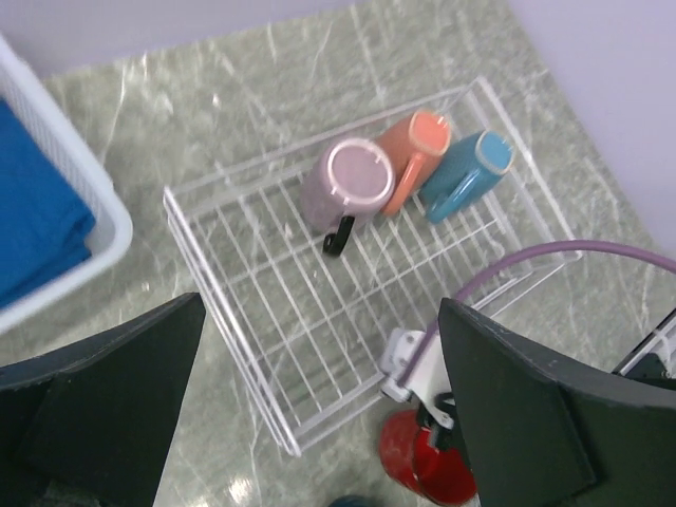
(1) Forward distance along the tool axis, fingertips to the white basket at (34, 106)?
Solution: Something like 25.4 cm.
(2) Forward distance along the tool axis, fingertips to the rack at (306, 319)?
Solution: Something like 17.9 cm.
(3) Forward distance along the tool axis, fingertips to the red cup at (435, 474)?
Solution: Something like 2.0 cm.
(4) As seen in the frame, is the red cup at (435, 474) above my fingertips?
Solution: No.
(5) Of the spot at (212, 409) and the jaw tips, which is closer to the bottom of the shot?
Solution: The spot at (212, 409) is nearer the bottom of the shot than the jaw tips.
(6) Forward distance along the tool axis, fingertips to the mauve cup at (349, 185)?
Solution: Something like 23.9 cm.
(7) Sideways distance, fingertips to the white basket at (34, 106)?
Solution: Best guess: 27.0 cm left.
